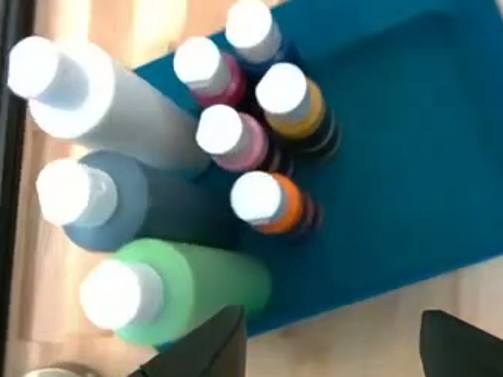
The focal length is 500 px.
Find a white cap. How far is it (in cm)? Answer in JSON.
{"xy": [122, 290], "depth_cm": 19.9}
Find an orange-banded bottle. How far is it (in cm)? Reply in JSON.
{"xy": [276, 206], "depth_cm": 25.1}
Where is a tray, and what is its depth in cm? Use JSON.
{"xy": [443, 190], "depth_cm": 33.1}
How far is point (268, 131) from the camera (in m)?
0.30
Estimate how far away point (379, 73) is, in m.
0.35
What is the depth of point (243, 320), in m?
0.10
